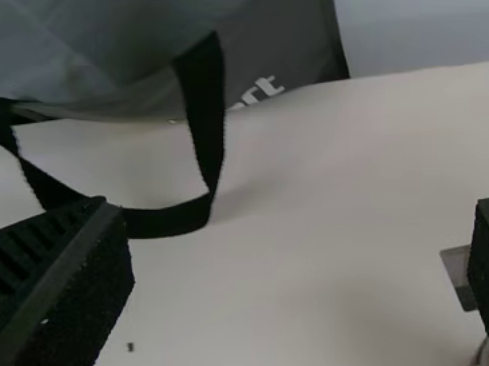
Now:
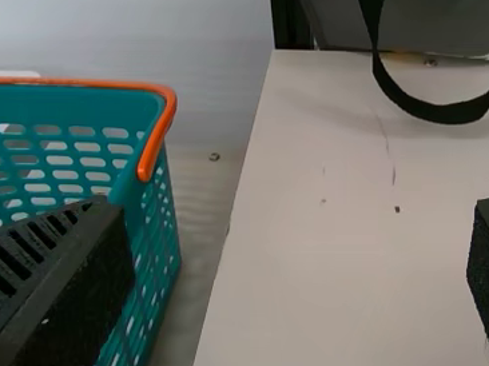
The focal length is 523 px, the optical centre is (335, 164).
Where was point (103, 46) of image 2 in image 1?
out of view
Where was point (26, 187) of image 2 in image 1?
out of view
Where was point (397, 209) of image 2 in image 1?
[130, 346]
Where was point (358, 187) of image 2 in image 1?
hidden
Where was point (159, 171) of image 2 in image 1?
out of view
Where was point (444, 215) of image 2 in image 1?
[185, 341]
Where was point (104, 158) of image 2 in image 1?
out of view
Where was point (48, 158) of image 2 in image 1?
out of view
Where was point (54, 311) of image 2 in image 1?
on the gripper
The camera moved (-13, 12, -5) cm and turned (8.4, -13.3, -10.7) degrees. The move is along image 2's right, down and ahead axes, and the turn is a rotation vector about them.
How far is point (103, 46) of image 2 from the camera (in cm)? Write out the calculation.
In image 1: out of view, so can't triangulate
Estimated depth ≈ 76.6 cm
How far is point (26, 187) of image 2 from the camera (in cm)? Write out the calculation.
In image 1: out of view, so can't triangulate
Estimated depth ≈ 52.2 cm
